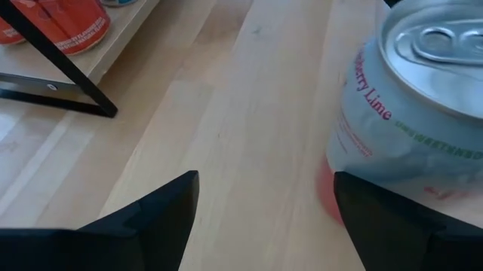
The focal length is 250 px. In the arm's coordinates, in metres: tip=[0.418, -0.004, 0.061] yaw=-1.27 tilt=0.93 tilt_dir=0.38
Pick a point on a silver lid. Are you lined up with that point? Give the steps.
Silver lid: at (430, 37)
Where the gripper would land if lowered vertically: (269, 220)
Gap right in the picture ≈ 0.059 m
Gap up in the picture ≈ 0.030 m
Picture right, in the arm's axes = (cos(yaw), sin(yaw)) = (cos(-1.27), sin(-1.27)) = (0.296, -0.955)
Picture up, in the arm's axes = (-sin(yaw), cos(yaw)) = (0.955, 0.296)
Move = gap right × picture right + gap up × picture up = 0.059 × (0.296, -0.955) + 0.030 × (0.955, 0.296) = (0.046, -0.047) m
New position = tip + move = (0.418, -0.004) + (0.046, -0.047) = (0.464, -0.051) m
Length of the move = √(0.046² + (-0.047)²) = 0.066 m
Lined up (within 0.02 m)? 0.066 ≥ 0.02, so no
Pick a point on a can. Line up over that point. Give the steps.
Can: at (72, 21)
Where the gripper would land if lowered vertically: (269, 220)
Gap right in the picture ≈ -0.143 m
Gap up in the picture ≈ 0.134 m
Picture right, in the arm's axes = (cos(yaw), sin(yaw)) = (cos(-1.27), sin(-1.27)) = (0.296, -0.955)
Picture up, in the arm's axes = (-sin(yaw), cos(yaw)) = (0.955, 0.296)
Move = gap right × picture right + gap up × picture up = -0.143 × (0.296, -0.955) + 0.134 × (0.955, 0.296) = (0.086, 0.176) m
New position = tip + move = (0.418, -0.004) + (0.086, 0.176) = (0.504, 0.172) m
Length of the move = √(0.086² + 0.176²) = 0.196 m
Lined up before moving (within 0.02 m)? 0.196 ≥ 0.02, so no
